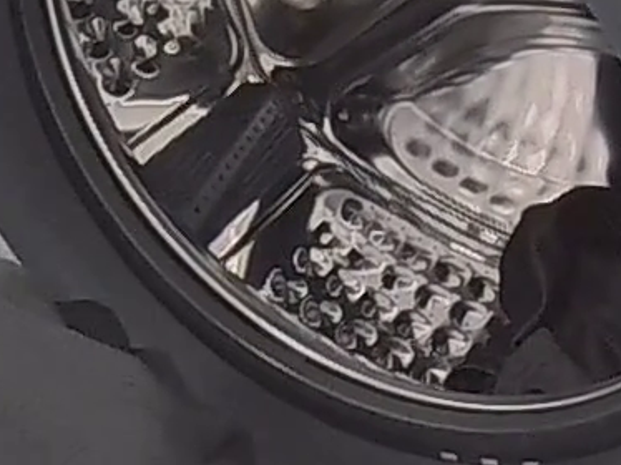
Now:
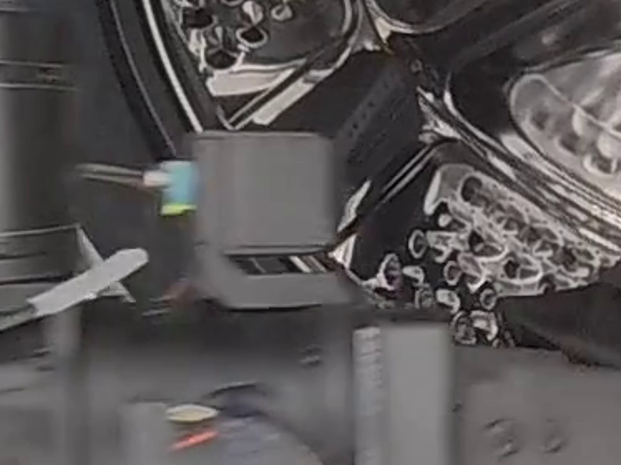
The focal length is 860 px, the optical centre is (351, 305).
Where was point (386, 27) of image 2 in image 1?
[269, 61]
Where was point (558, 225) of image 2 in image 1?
[431, 240]
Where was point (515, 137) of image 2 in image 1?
[390, 161]
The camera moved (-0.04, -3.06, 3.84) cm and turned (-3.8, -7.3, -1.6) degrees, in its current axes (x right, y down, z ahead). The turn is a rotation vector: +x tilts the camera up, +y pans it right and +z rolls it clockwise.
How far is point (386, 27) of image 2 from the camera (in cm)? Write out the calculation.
In image 1: (269, 61)
Lens distortion: too large to triangulate
Depth ≈ 56.3 cm
